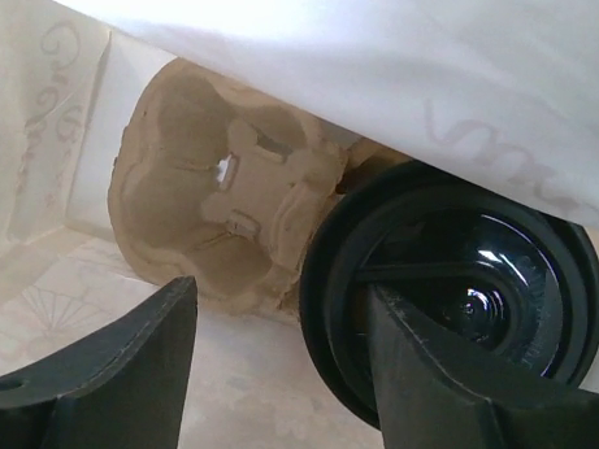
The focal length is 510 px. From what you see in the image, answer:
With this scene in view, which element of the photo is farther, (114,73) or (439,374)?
(114,73)

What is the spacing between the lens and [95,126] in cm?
26.7

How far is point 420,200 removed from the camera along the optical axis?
13.9cm

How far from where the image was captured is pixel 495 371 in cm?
8.1

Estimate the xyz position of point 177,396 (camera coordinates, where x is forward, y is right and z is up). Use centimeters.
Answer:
(12.4, -3.0, -4.3)

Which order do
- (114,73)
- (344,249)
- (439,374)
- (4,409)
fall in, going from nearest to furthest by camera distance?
(4,409) → (439,374) → (344,249) → (114,73)

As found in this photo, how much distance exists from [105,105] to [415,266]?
195 mm

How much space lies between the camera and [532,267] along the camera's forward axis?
14.8 centimetres

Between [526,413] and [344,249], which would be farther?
[344,249]

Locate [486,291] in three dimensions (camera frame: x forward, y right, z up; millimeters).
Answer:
(145, 53, -19)

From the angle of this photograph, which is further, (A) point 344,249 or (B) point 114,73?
(B) point 114,73

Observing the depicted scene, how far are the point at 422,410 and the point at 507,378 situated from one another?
0.02 m

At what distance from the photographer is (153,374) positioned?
0.10m

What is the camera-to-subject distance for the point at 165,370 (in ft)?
0.37

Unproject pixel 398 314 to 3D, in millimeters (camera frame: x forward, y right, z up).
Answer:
(113, 22, -20)

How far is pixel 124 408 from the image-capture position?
84 mm

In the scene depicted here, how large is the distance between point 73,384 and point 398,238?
0.10m

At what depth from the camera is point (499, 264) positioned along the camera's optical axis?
0.479ft

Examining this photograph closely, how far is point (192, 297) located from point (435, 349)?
0.08 m

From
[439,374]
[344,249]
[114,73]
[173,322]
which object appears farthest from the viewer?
[114,73]

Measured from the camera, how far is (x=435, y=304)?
0.15m

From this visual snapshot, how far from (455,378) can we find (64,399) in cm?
5.6
